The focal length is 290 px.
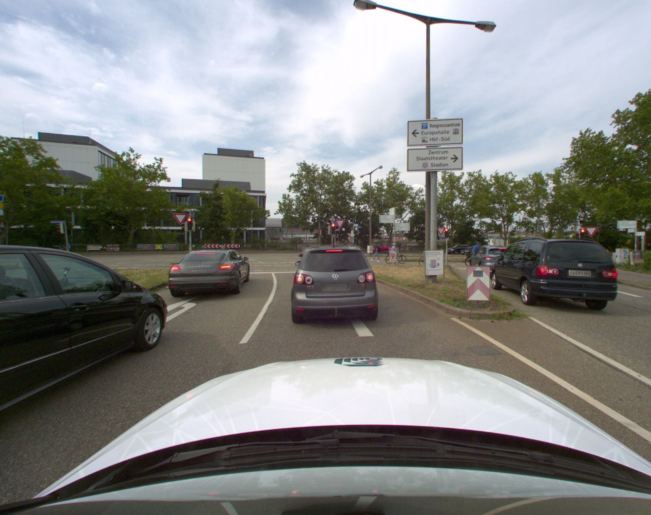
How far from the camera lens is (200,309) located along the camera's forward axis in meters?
7.57

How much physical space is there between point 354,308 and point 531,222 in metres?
68.4

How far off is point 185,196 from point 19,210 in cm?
2454

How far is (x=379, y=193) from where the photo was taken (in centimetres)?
4657

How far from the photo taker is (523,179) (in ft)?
169

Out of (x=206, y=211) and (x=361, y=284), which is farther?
(x=206, y=211)

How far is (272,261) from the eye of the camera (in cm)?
2636

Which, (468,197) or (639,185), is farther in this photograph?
(468,197)

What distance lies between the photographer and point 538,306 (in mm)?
6809

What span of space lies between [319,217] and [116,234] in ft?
86.6

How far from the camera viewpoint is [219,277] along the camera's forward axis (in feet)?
28.7

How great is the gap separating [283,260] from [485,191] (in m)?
36.3

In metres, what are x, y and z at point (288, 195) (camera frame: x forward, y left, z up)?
(44.31, 5.33, 9.23)

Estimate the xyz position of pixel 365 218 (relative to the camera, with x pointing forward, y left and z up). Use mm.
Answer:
(45853, -6453, 6054)

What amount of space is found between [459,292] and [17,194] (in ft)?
148

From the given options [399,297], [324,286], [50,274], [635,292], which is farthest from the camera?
[635,292]

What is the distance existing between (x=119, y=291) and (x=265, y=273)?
39.3ft

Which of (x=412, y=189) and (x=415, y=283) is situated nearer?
(x=415, y=283)

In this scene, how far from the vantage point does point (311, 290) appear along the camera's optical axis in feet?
18.2

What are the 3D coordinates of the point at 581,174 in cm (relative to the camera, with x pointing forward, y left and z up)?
(3268, -3150, 1003)

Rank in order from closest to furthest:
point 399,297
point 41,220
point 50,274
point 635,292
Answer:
point 50,274, point 399,297, point 635,292, point 41,220

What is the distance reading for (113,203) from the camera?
40565 millimetres

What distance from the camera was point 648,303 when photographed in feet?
24.2
